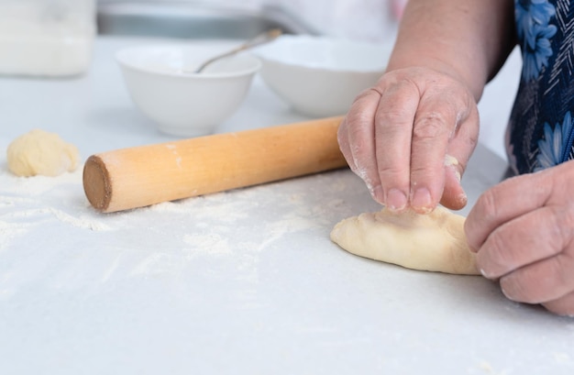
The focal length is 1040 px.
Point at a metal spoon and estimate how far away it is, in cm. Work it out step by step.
Pixel: (244, 47)
Edge pixels: (190, 71), (281, 29)
Size in pixels = sqrt((281 - 190)^2 + (71 - 29)^2) = 100 px
Real size: about 9.4 cm
Distance = focal length * real size / size in pixels = 1040 * 9.4 / 100 = 97.8 cm
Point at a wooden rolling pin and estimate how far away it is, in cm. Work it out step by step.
Pixel: (210, 163)
Edge pixels: (83, 185), (336, 141)
Size in pixels = sqrt((336 - 83)^2 + (185 - 141)^2) = 257 px
Real size: about 18.9 cm
Distance = focal length * real size / size in pixels = 1040 * 18.9 / 257 = 76.5 cm
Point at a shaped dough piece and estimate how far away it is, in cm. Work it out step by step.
Pixel: (410, 240)
Edge pixels: (333, 229), (474, 255)
Size in pixels = sqrt((474 - 333)^2 + (255 - 229)^2) = 143 px
Real size: about 9.5 cm
Distance = focal length * real size / size in pixels = 1040 * 9.5 / 143 = 69.1 cm
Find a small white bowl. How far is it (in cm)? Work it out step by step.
Pixel: (186, 88)
Edge pixels: (126, 81), (248, 88)
Size in pixels = sqrt((248 - 126)^2 + (88 - 81)^2) = 122 px
Real size: about 10.4 cm
Distance = focal length * real size / size in pixels = 1040 * 10.4 / 122 = 88.7 cm
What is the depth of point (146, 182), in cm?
72.9
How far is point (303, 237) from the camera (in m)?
0.714
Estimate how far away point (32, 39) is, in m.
1.014
